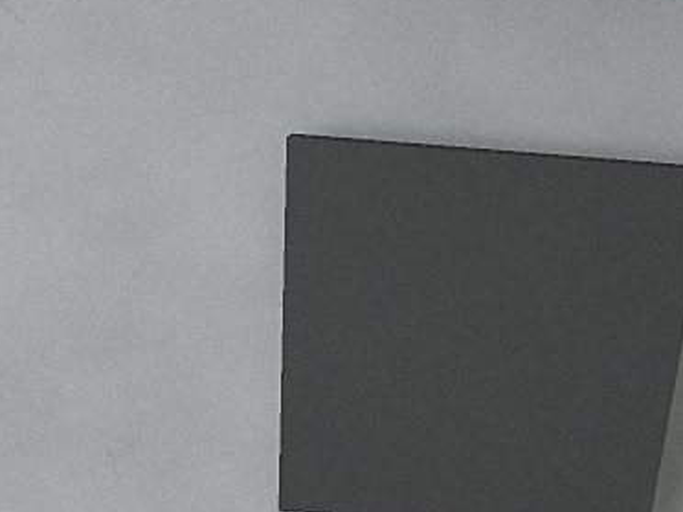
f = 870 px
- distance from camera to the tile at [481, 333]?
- The camera is separated from the tile at [481, 333] by 17.0 centimetres.
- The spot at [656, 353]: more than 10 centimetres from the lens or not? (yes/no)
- Yes
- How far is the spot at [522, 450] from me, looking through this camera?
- The z-distance from the camera to the spot at [522, 450] is 17.6 centimetres.
